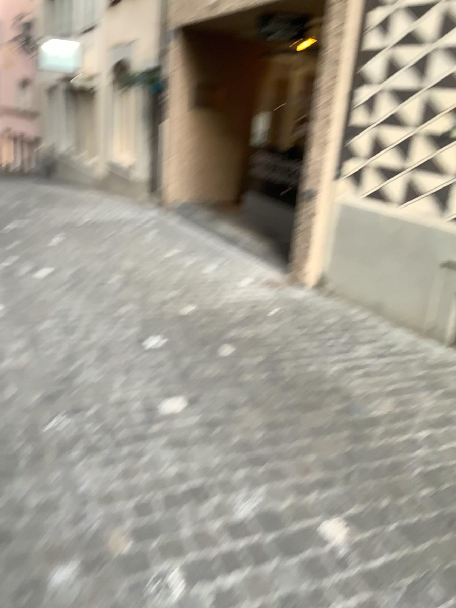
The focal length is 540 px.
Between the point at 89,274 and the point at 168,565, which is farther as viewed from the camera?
the point at 89,274

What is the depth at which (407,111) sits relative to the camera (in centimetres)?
370

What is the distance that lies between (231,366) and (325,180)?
2003 millimetres

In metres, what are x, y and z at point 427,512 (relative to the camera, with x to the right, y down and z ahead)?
(0.75, 0.78, 2.05)

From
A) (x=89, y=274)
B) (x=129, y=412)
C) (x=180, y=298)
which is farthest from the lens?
(x=89, y=274)

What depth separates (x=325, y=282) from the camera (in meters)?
4.60

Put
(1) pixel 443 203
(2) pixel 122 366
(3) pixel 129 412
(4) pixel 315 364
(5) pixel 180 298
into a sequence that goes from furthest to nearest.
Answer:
(5) pixel 180 298
(1) pixel 443 203
(4) pixel 315 364
(2) pixel 122 366
(3) pixel 129 412

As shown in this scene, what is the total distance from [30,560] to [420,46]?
3.64m

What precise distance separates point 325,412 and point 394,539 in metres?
0.86

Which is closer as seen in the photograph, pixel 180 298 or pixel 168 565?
pixel 168 565

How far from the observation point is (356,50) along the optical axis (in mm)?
4029

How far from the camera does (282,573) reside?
1.72m

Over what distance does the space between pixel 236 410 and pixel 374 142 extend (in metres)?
2.39

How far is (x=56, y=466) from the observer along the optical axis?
7.08 ft

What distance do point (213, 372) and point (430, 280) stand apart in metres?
1.63

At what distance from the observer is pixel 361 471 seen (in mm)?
2251

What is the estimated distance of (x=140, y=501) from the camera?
200 cm

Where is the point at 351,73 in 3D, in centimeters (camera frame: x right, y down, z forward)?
(93, -174, 410)

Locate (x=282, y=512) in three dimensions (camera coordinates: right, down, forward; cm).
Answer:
(20, 75, 199)

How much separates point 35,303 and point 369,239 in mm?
2522

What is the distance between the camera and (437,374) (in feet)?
10.6

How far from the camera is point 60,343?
3.29m

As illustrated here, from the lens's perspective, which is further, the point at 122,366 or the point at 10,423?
the point at 122,366
